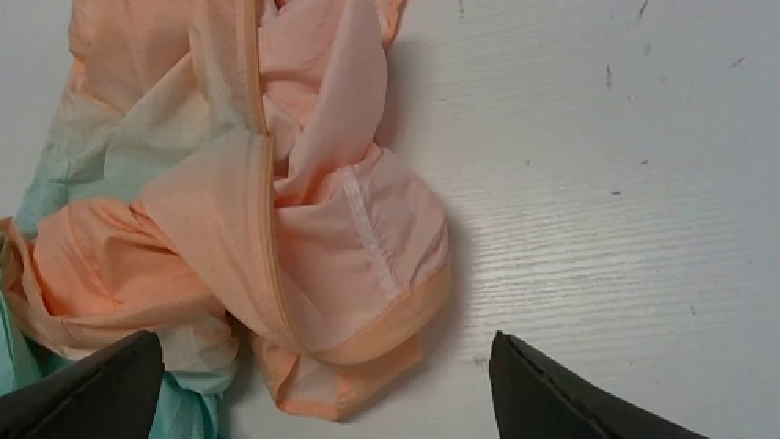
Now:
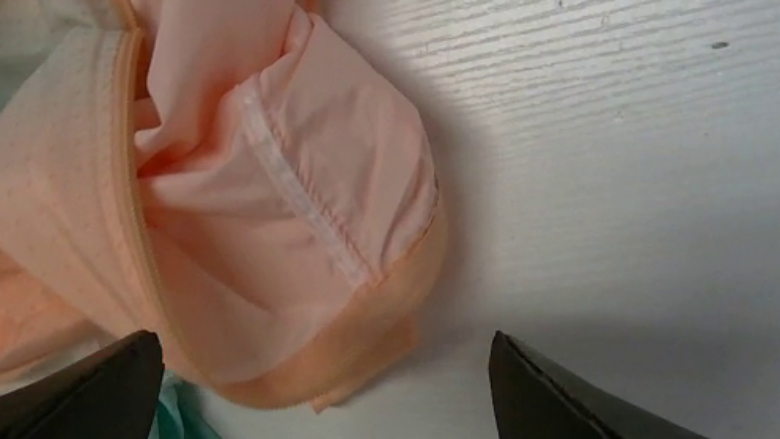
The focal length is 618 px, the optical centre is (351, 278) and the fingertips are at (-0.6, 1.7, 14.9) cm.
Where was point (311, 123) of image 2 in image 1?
[382, 192]
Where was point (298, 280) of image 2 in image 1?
[349, 296]
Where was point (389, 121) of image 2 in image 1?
[426, 203]
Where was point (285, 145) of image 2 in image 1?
[366, 200]
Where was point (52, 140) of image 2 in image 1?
[219, 177]
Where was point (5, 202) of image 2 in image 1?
[178, 207]
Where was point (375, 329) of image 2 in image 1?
[398, 330]
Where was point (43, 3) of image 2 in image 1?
[215, 114]
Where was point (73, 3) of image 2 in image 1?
[235, 116]
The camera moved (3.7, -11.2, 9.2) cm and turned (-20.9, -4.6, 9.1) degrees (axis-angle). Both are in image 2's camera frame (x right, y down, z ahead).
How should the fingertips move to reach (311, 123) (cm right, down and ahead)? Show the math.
Match in image 1: (382, 192)
Lens distortion: small
With the camera's turn undone = (382, 192) rotated by (20.9, 4.6, -9.1) degrees = (404, -72)
Parallax in y = -72 - 123 = -195 px
Pixels from centre = -72 - 278 = -350 px
Depth = (focal length * move down - pixels from centre * move ahead) / parallax = (618 * (-11.2) - (-350) * 9.2) / (-195) = (-6921.6 - (-3220)) / (-195) = -3701.6 / (-195) = 19.0 cm
Right of the camera = (x - centre x) * depth / focal length = (311 - 351) * 19.0 / 618 = -1.2 cm
Down from the camera = (y - centre y) * depth / focal length = (123 - 278) * 19.0 / 618 = -4.8 cm
From the fingertips = (right, down, depth) - fingertips = (-1.2, -4.8, 19.0) - (-0.6, 1.7, 14.9) = (-0.6, -6.5, 4.1) cm
Between the fingers? no
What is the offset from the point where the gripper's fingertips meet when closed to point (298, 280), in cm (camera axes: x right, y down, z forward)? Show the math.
Match in image 1: (349, 296)
Lens distortion: small
With the camera's turn undone = (349, 296) rotated by (20.9, 4.6, -9.1) degrees = (385, 59)
Parallax in y = 59 - 280 = -221 px
Pixels from centre = 59 - 278 = -219 px
Depth = (focal length * move down - pixels from centre * move ahead) / parallax = (618 * (-11.2) - (-219) * 9.2) / (-221) = (-6921.6 - (-2014.8)) / (-221) = -4906.8 / (-221) = 22.2 cm
Right of the camera = (x - centre x) * depth / focal length = (298 - 351) * 22.2 / 618 = -1.9 cm
Down from the camera = (y - centre y) * depth / focal length = (280 - 278) * 22.2 / 618 = 0.1 cm
From the fingertips = (right, down, depth) - fingertips = (-1.9, 0.1, 22.2) - (-0.6, 1.7, 14.9) = (-1.3, -1.6, 7.3) cm
Between the fingers? no
